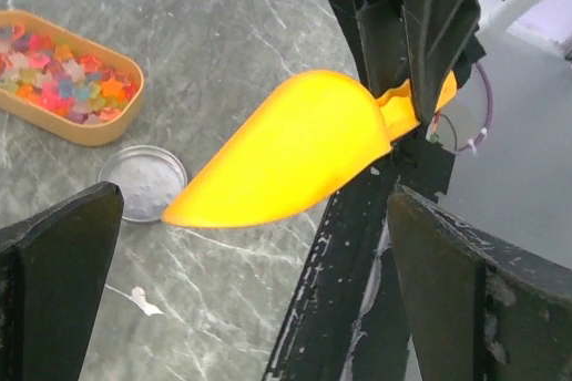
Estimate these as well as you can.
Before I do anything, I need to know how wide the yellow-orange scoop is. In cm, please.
Approx. 4.4 cm.
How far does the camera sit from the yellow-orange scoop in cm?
Approx. 18.4 cm.
